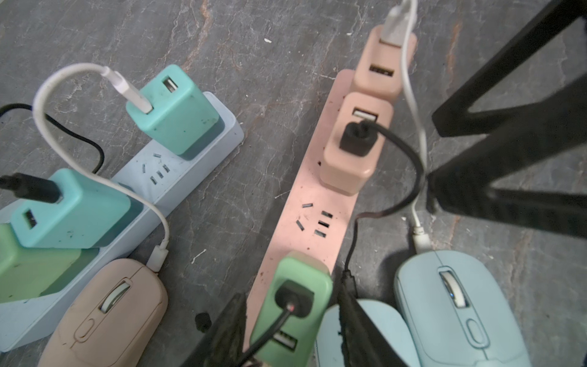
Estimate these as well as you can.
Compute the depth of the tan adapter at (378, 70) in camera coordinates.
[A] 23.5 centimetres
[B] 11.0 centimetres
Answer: [B]
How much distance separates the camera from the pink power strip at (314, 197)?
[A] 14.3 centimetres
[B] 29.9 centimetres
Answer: [A]
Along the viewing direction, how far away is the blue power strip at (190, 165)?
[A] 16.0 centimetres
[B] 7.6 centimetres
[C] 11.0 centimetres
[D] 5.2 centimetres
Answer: [A]
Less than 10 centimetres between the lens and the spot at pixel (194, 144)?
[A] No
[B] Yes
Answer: [A]
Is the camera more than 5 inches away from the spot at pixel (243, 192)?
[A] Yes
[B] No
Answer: [A]
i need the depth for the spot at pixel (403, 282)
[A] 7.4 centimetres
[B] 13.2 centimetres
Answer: [B]
